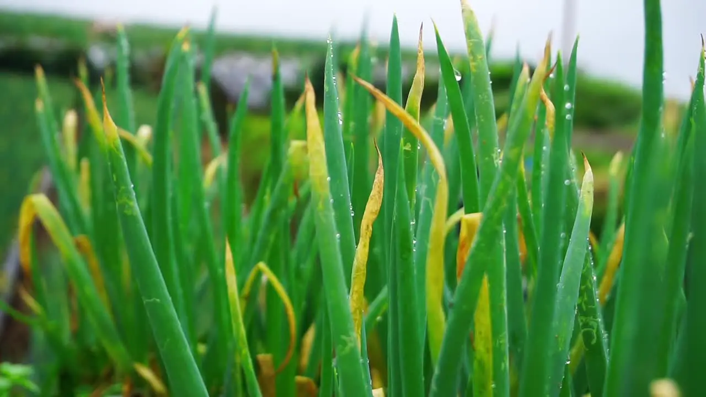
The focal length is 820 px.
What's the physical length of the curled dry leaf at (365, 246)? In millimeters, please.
Probably 126 mm.
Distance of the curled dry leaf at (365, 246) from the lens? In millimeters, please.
Approximately 495 mm.
